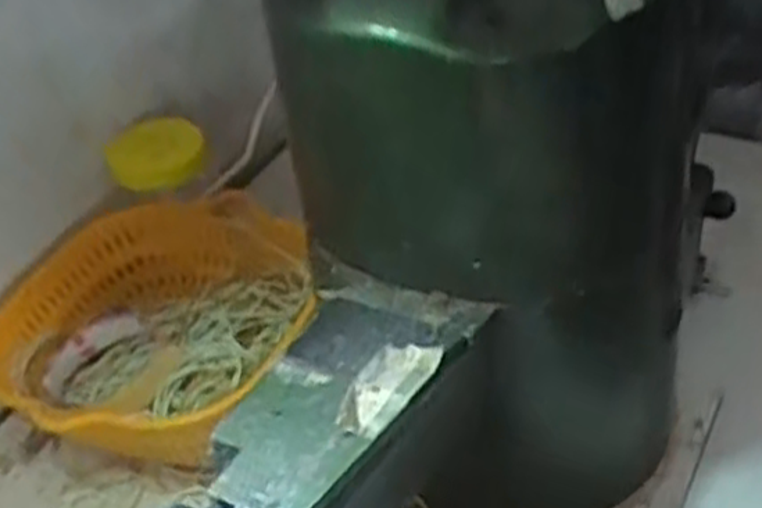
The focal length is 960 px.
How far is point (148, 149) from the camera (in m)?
0.687
